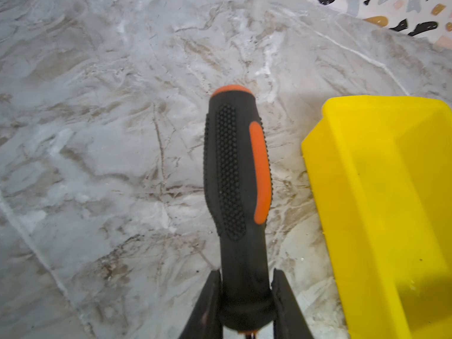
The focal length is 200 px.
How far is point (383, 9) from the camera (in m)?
0.428
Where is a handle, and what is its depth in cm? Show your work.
Location: (236, 162)
Opposite edges: (209, 209), (269, 207)
Size in pixels = √((269 - 209)² + (209 - 207)²) = 60 px
True size ≈ 2.4 cm
Distance = focal length · true size / size in pixels = 200 · 2.4 / 60 = 8.0 cm
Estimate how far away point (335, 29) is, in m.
0.375
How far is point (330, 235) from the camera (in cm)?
21.5
